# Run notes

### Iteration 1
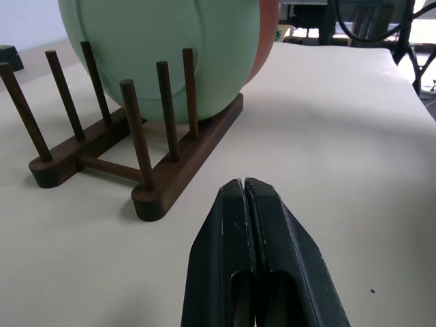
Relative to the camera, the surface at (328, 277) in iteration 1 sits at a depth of 6.1 centimetres.

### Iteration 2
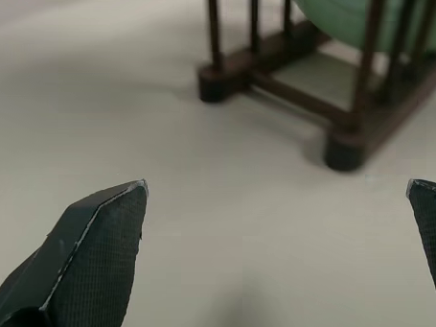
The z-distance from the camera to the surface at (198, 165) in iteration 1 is 23.7 centimetres.
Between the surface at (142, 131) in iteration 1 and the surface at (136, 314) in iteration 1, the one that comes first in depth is the surface at (136, 314) in iteration 1.
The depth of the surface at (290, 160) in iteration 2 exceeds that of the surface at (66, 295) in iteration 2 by 14.2 centimetres.
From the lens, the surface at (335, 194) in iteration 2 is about 18.3 centimetres away.
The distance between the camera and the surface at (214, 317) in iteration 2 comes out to 13.4 centimetres.
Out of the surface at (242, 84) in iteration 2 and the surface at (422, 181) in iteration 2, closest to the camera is the surface at (422, 181) in iteration 2.
